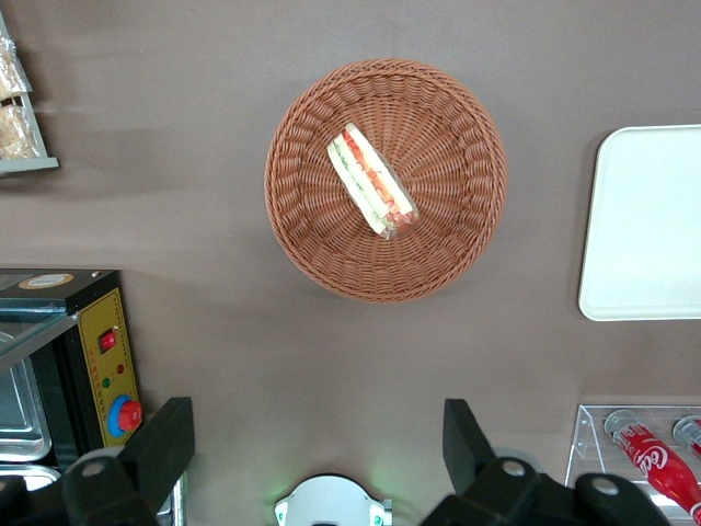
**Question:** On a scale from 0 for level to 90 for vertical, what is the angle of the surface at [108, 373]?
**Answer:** 90 deg

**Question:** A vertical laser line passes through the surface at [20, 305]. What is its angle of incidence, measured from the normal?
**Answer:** 44 deg

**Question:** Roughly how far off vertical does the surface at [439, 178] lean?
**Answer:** 87 deg

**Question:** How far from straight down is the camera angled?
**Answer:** 17 deg

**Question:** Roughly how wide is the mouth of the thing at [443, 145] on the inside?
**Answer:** 27.4cm

